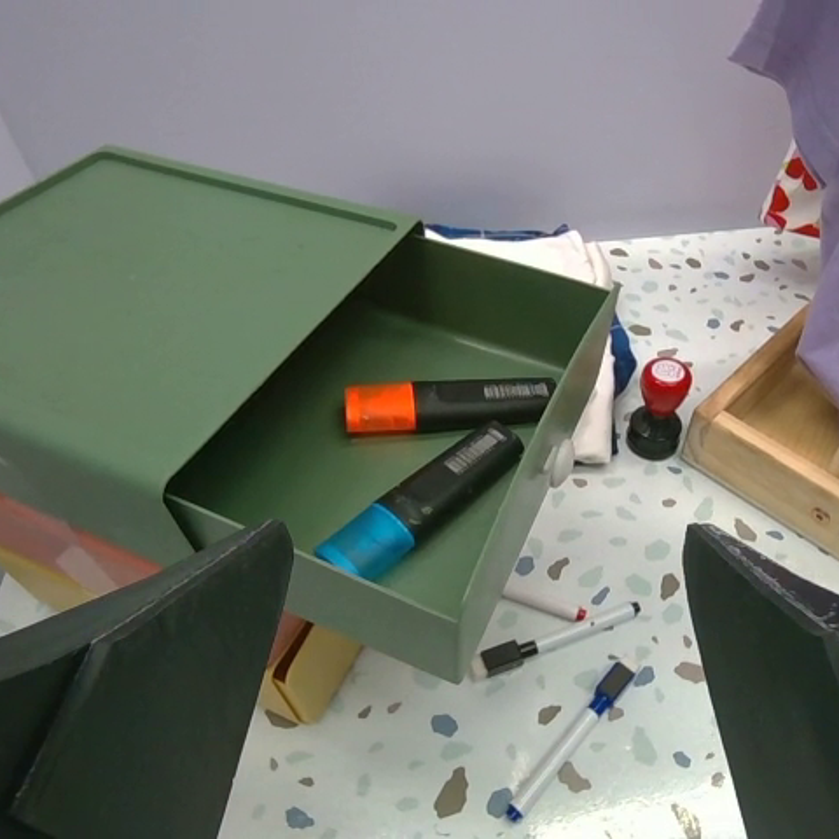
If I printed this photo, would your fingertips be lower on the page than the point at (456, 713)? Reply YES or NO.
NO
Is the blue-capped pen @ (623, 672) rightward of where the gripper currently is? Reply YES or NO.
YES
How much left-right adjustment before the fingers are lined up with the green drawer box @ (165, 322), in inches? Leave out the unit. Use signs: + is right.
-5.5
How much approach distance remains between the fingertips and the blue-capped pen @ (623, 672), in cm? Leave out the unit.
7.6
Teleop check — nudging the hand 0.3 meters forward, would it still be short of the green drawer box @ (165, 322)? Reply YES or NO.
NO
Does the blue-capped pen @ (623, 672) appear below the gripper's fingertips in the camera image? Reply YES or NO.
YES
